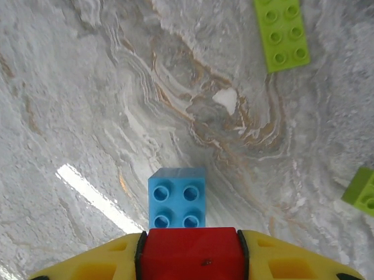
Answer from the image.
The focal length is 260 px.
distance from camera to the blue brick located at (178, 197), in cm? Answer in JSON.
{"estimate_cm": 14.3}

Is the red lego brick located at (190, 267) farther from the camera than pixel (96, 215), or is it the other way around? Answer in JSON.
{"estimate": "pixel (96, 215)"}

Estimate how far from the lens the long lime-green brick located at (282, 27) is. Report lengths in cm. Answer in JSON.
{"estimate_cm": 20.0}

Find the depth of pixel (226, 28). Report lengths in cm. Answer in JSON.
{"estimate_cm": 21.3}

